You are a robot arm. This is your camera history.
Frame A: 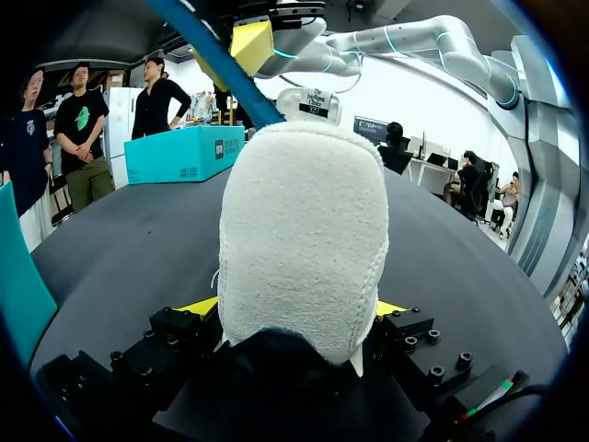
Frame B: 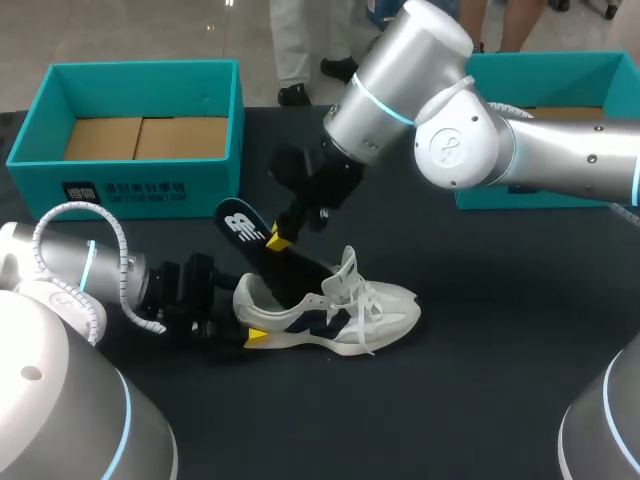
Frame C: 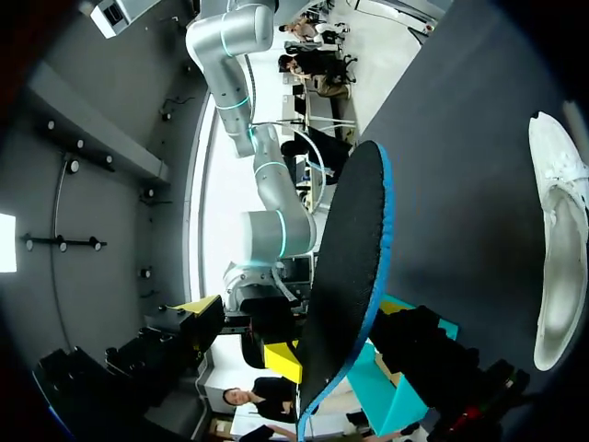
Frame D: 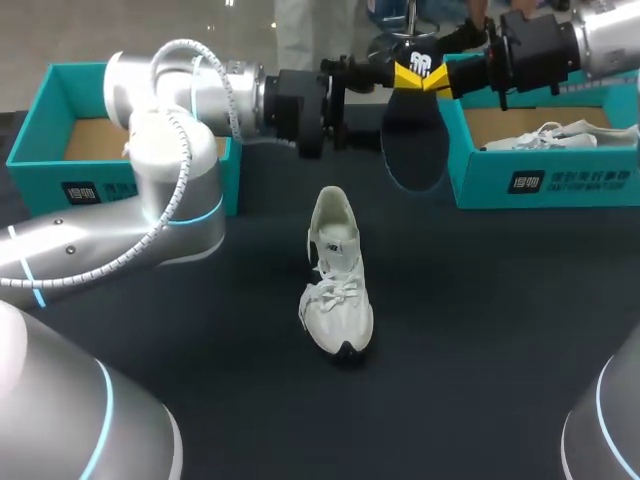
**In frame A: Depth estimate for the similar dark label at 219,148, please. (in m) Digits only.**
0.50

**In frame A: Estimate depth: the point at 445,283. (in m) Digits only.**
0.16

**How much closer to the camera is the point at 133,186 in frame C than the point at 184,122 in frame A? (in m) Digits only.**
0.62

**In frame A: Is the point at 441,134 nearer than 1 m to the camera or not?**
no

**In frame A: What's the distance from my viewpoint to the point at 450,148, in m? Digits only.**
2.63

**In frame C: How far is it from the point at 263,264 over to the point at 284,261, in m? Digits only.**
2.37

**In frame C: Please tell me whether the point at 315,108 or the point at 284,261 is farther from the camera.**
point at 315,108

